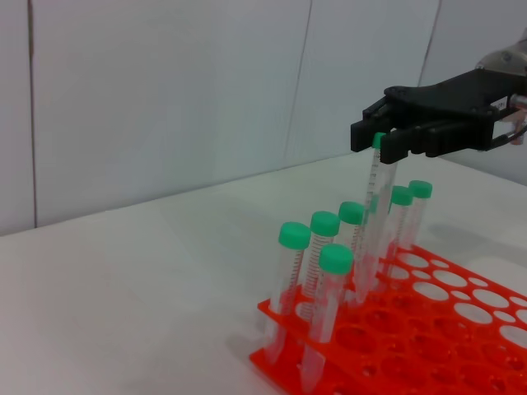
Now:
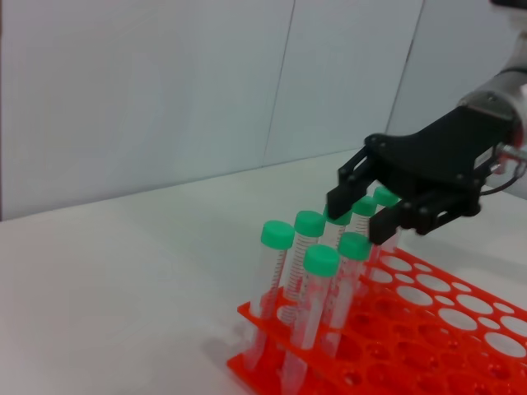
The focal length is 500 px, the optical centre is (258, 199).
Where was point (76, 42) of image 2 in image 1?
[101, 55]
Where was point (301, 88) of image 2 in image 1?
[318, 89]
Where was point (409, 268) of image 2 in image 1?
[426, 264]
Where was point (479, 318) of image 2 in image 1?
[495, 312]
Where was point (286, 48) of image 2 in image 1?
[303, 51]
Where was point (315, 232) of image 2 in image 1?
[330, 232]
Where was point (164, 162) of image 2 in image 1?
[186, 166]
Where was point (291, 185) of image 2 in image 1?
[310, 185]
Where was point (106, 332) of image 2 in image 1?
[136, 329]
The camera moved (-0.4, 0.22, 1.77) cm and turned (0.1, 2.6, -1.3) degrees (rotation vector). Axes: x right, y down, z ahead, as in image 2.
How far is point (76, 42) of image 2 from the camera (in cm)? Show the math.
In image 1: (101, 55)
Lens distortion: small
With the camera's turn undone = (101, 55) rotated by (-0.1, -2.6, 1.3) degrees = (79, 50)
Parallax in y = 50 - 42 = 8 px, too small to triangulate
Depth: about 48.5 cm
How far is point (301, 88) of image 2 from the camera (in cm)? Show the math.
In image 1: (318, 89)
Lens distortion: small
With the camera's turn undone = (318, 89) rotated by (-0.1, -2.6, 1.3) degrees = (298, 92)
Parallax in y = 92 - 88 = 4 px, too small to triangulate
Depth: about 77.0 cm
